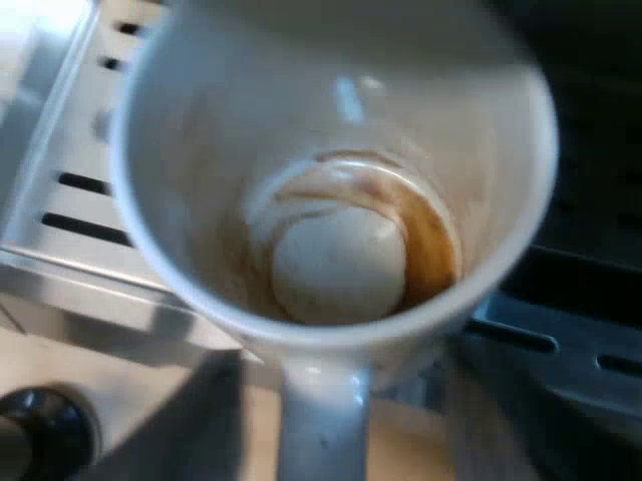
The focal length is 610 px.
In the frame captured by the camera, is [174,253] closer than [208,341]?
Yes

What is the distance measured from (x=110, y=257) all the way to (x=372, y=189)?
0.094m

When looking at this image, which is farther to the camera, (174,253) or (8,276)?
(8,276)

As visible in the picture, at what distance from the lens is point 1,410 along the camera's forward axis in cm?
24.0

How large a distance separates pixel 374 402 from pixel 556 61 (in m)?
0.132

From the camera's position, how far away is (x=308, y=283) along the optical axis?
0.615 ft

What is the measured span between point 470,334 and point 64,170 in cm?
15.4

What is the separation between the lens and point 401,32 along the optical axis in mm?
137

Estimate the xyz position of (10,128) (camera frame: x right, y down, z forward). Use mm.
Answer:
(-120, -46, 233)

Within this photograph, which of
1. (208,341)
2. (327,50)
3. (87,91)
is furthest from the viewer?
(87,91)

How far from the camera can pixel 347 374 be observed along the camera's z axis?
115 millimetres

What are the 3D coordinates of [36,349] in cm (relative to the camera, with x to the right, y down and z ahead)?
(-12.4, 4.1, 26.1)

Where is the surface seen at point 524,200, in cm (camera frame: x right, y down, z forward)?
(3.6, -1.0, 11.5)

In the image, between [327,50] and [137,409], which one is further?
[137,409]

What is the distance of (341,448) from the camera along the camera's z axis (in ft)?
0.362

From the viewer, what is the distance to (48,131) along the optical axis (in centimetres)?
22.8

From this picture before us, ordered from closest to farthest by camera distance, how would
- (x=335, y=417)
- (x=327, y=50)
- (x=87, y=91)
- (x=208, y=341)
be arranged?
1. (x=335, y=417)
2. (x=327, y=50)
3. (x=208, y=341)
4. (x=87, y=91)

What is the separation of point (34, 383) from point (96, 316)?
0.231 ft

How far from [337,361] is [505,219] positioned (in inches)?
1.75

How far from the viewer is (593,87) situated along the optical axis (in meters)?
0.219

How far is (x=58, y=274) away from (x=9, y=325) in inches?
2.01

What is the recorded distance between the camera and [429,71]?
0.473 feet

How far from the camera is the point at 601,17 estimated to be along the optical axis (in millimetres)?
190
